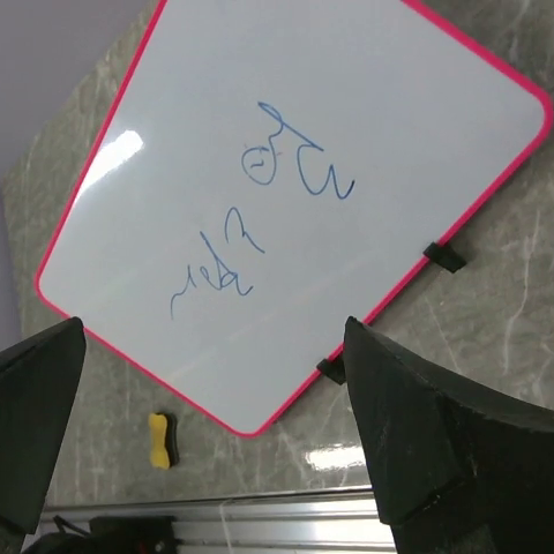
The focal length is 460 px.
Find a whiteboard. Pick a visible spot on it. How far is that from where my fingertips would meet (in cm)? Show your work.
Where the fingertips would meet: at (211, 331), depth ≈ 14.9 cm
Whiteboard: at (289, 144), depth ≈ 37.0 cm
Forward = object depth - fingertip depth = 37.0 - 14.9 = 22.1 cm
Right of the fingertips ≈ 5.6 cm
Down from the fingertips ≈ -12.5 cm
Straight-line distance = √(forward² + right² + down²) = √(22.1² + 5.6² + (-12.5)²) = 26.0 cm
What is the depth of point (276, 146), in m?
0.373
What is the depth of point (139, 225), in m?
0.432
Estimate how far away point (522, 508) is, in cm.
6.1
